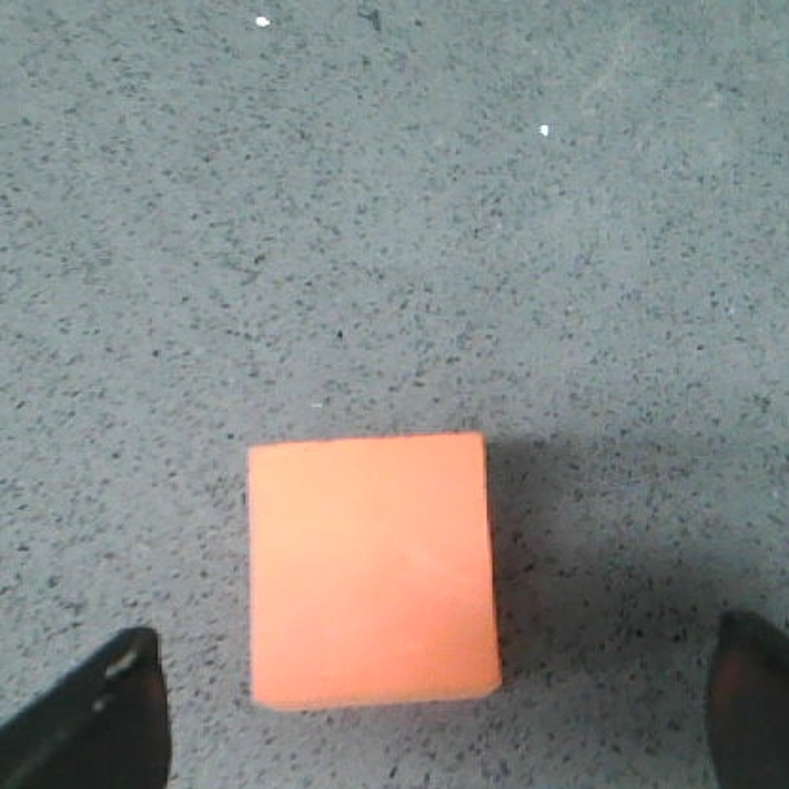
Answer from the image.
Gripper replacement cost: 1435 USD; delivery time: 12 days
What's the horizontal offset of the lone cube near [375, 571] from the tool tip in this view in inches? Count right as positive. -> -0.7
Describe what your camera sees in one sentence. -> An orange block sits on a speckled grey surface, with dark gripper fingers showing at the lower left and right edges.
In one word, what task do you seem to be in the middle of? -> Grasping
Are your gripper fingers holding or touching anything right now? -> No, the fingers are apart and not touching anything.
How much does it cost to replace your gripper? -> 1435 USD
How far in front of the tool tip does the lone cube near [375, 571] sit along the tool axis, ignoring sideways offset in inches? -> 4.0
